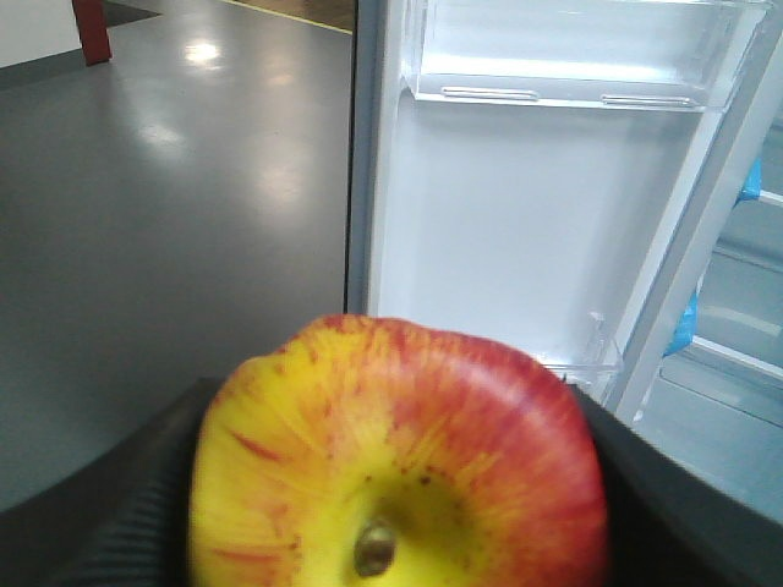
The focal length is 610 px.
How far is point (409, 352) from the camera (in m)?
0.093
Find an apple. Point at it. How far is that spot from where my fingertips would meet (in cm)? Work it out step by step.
Where the fingertips would meet: at (387, 431), depth ≈ 12.0 cm
Apple: at (404, 454), depth ≈ 8.9 cm
Ahead = object depth − fingertip depth = 8.9 − 12.0 = -3.1 cm
Right of the fingertips ≈ 0.2 cm
Down from the fingertips ≈ -0.5 cm
Total distance = √(ahead² + right² + down²) = √((-3.1)² + 0.2² + (-0.5)²) = 3.1 cm
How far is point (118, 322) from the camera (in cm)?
181.2
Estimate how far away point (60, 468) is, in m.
1.227
